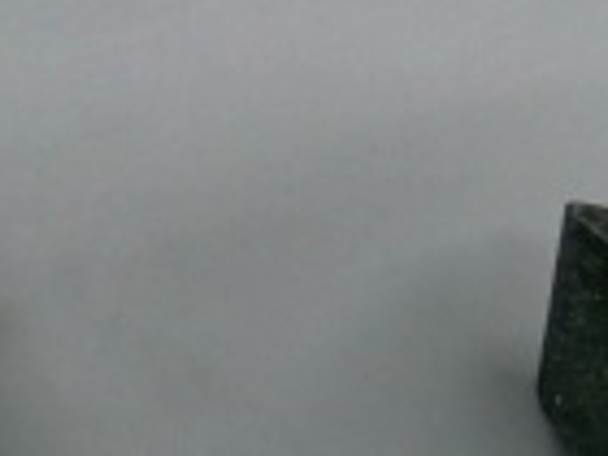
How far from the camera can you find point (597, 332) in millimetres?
92

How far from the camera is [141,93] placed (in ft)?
0.425

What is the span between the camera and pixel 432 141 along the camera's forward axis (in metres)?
0.132

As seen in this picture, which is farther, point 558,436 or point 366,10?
point 366,10

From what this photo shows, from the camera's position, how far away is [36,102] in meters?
0.127

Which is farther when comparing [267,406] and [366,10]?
[366,10]

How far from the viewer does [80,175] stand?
0.123 meters

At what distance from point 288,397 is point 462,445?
0.020 meters

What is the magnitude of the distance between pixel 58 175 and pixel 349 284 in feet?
0.133

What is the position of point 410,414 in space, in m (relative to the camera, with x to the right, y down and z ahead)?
(0.012, 0.022, 0.114)

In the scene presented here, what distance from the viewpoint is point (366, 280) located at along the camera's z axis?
12.1 centimetres

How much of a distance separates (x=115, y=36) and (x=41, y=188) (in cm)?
2.7

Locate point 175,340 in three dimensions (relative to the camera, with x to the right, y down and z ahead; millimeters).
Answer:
(-16, 14, 114)

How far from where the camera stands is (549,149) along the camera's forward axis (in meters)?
0.134

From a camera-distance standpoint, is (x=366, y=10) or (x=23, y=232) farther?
(x=366, y=10)

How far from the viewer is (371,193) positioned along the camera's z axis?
127 millimetres

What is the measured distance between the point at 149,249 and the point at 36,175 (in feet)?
0.061

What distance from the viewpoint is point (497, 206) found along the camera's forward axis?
0.128m

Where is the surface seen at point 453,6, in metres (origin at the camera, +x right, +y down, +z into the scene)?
(0.021, -0.033, 0.143)

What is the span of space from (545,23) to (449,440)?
65 mm

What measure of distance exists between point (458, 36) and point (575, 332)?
5.9 cm
